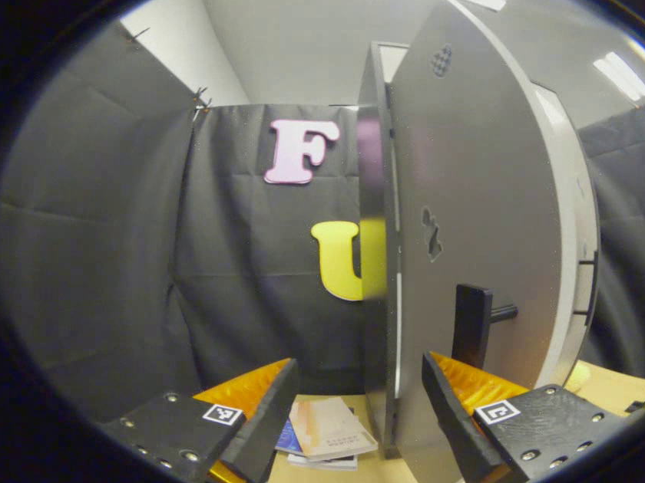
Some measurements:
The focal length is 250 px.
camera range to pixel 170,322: 0.63 m
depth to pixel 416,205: 0.29 m
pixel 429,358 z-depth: 0.12 m
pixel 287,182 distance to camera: 0.87 m
